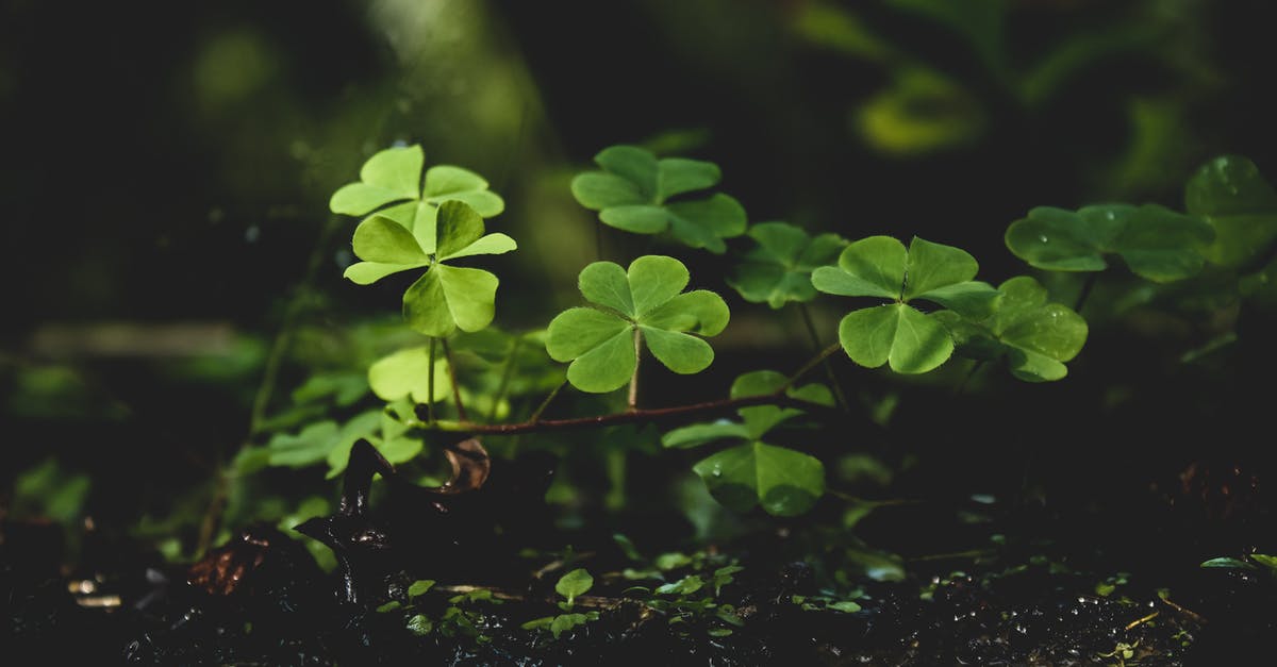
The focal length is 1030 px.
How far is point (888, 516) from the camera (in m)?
0.16
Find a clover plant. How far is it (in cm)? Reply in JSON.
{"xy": [902, 289], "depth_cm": 13.8}
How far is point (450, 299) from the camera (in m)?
0.13
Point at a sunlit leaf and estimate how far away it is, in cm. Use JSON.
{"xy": [651, 192], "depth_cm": 16.3}
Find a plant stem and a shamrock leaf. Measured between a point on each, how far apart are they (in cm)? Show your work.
Plant stem: at (641, 417), depth: about 14.2 cm
Shamrock leaf: at (1112, 235), depth: about 15.2 cm
Offset across the image: about 7.4 cm
Depth offset = 15.2 - 14.2 = 1.0 cm
Straight-line distance = sqrt(offset across the image^2 + depth offset^2) = sqrt(7.4^2 + 1.0^2) = 7.5 cm
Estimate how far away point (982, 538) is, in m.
0.16
